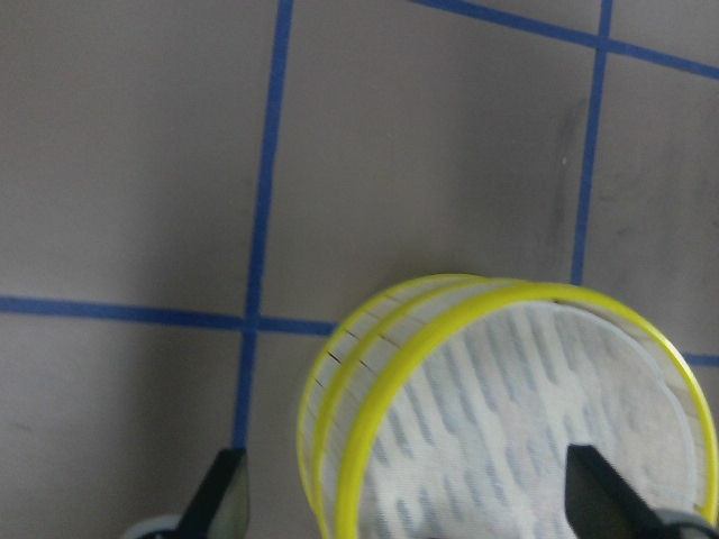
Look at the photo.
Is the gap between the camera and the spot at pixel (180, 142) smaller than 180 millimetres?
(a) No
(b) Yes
a
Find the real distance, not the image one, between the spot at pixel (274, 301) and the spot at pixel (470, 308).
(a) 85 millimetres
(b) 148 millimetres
b
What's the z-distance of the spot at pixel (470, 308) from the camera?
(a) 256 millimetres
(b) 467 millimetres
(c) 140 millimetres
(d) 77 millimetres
a
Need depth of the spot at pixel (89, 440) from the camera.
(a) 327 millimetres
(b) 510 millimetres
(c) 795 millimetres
a
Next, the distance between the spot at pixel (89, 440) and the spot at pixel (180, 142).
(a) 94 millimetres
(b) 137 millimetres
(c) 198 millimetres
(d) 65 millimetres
c
